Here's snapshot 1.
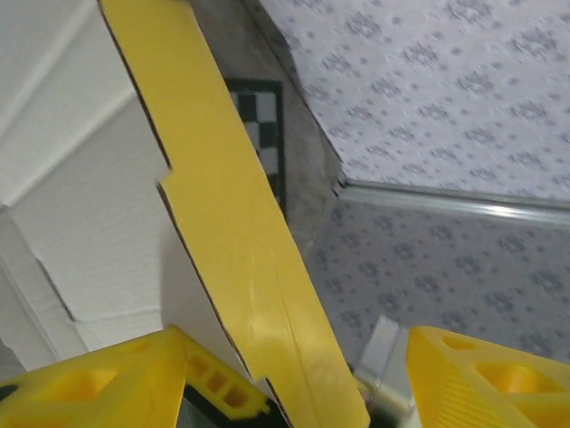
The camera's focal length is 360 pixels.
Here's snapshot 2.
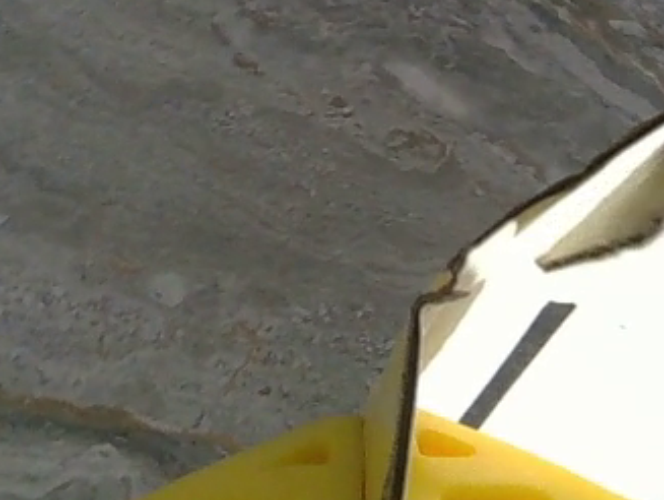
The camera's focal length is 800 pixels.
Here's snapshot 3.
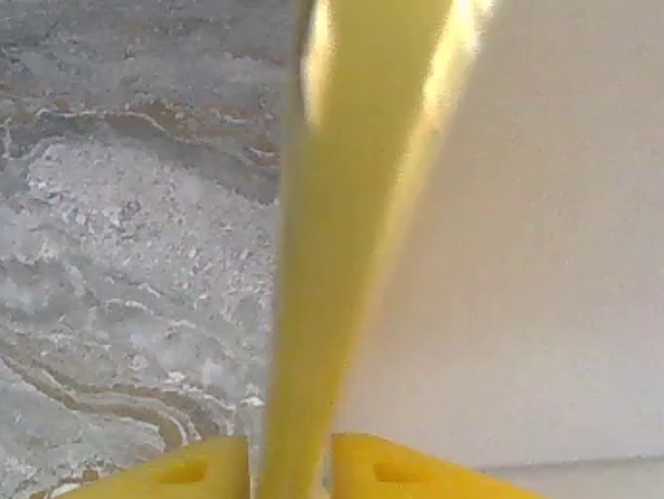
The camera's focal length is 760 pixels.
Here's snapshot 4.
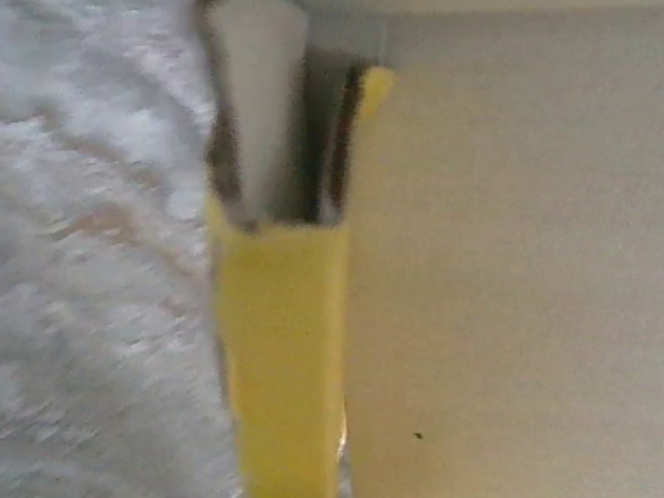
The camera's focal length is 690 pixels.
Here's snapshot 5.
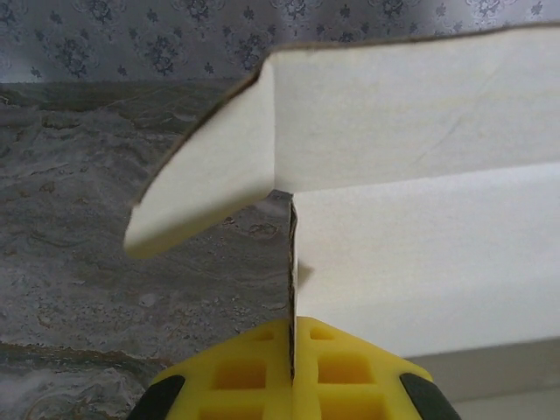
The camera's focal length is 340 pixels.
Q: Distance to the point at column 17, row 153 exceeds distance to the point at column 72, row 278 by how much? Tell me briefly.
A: Approximately 4.3 inches.
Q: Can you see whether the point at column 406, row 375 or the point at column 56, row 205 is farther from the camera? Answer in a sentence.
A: My answer is the point at column 56, row 205.
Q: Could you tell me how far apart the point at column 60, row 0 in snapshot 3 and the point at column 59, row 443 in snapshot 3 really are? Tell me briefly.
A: ~6.8 inches
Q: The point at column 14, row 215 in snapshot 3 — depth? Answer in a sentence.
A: The depth is 10.5 inches.
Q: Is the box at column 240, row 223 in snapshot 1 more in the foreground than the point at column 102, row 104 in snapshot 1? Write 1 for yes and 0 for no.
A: 1
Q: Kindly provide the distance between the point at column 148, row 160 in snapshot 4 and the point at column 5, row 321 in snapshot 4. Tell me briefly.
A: Somewhere around 1.5 inches.
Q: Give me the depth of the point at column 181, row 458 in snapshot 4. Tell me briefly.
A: Close to 4.8 inches.
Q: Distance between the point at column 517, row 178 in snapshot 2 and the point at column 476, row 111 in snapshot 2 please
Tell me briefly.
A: 1.1 inches
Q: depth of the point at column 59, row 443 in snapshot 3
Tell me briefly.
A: Estimated at 10.1 inches.
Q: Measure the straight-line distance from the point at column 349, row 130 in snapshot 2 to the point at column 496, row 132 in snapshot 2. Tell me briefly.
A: About 2.1 inches apart.
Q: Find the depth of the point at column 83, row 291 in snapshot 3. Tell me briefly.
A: 10.8 inches, roughly.
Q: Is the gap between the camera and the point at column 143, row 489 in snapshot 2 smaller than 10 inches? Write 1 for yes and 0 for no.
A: 1
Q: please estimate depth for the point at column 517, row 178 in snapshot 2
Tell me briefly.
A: 10.6 inches from the camera.
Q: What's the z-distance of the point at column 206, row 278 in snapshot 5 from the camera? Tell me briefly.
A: Close to 9.2 inches.
